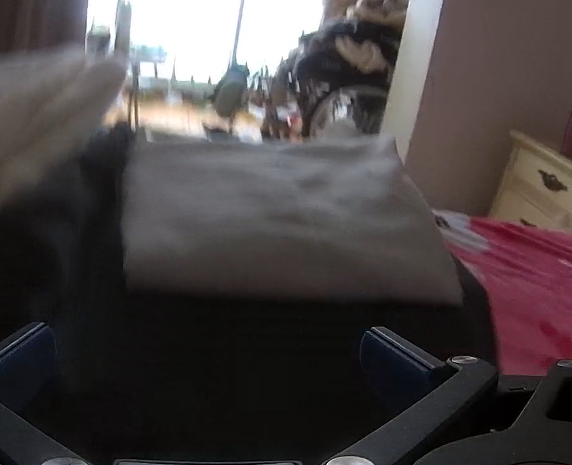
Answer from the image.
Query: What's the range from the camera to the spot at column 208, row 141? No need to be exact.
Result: The depth of the spot at column 208, row 141 is 36 centimetres.
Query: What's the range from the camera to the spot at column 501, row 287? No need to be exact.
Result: The depth of the spot at column 501, row 287 is 65 centimetres.
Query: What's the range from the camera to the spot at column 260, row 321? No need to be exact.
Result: The depth of the spot at column 260, row 321 is 26 centimetres.
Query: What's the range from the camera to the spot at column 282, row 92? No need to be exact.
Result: The depth of the spot at column 282, row 92 is 221 centimetres.
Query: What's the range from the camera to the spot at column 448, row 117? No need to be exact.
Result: The depth of the spot at column 448, row 117 is 172 centimetres.
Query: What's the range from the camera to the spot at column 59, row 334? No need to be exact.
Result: The depth of the spot at column 59, row 334 is 22 centimetres.
